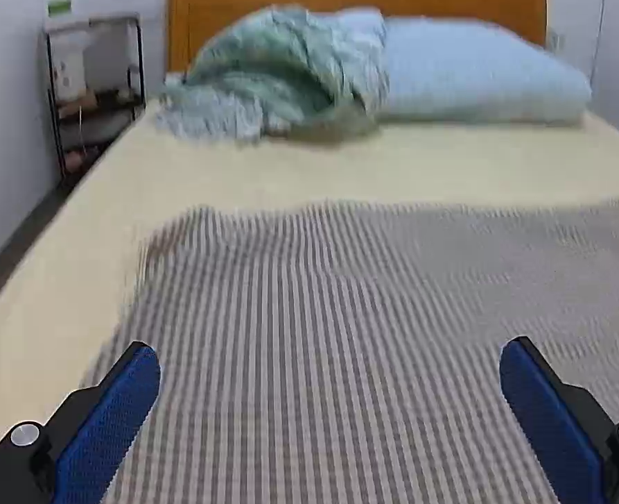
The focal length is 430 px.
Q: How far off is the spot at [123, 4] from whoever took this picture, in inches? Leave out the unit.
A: 59.7
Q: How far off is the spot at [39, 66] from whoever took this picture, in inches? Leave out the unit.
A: 55.2
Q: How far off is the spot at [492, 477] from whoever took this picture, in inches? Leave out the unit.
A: 13.1
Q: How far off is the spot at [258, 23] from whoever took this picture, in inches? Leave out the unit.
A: 36.7
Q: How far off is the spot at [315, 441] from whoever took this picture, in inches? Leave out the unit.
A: 14.8
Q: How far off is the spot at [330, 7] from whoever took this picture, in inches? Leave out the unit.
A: 62.4
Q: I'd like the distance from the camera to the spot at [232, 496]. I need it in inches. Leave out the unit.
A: 12.8
